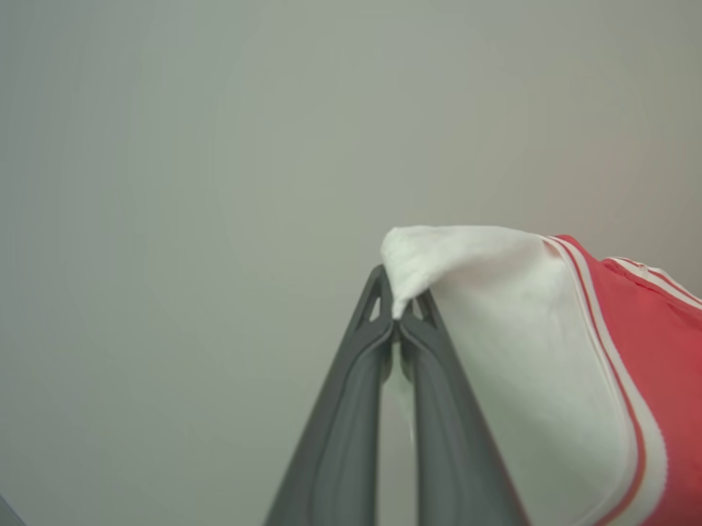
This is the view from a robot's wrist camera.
Camera-to-pixel [556, 95] range? Give it in millimeters. No need to be exact. Digits only. 279
How far away from the viewer does pixel [50, 246] sit? Give it in millimeters. No need to be exact. Digits only. 297
Tell me the distance between the camera and pixel [145, 37]. Give it in millimeters. No need to be exact. Digits only. 281
From the camera, how far is pixel [482, 171]? Give it in millimeters. No need to be exact. Digits only. 285
Depth reading at pixel [284, 351]? Give it in millimeters. No need to be exact. Digits only. 261
What distance is pixel [670, 32] from the camera at? Give it in millimeters. No need to be exact. Digits only. 273
Looking at this photo, what's the depth of pixel [518, 112]? Give it in millimeters. No need to be exact. Digits only. 280
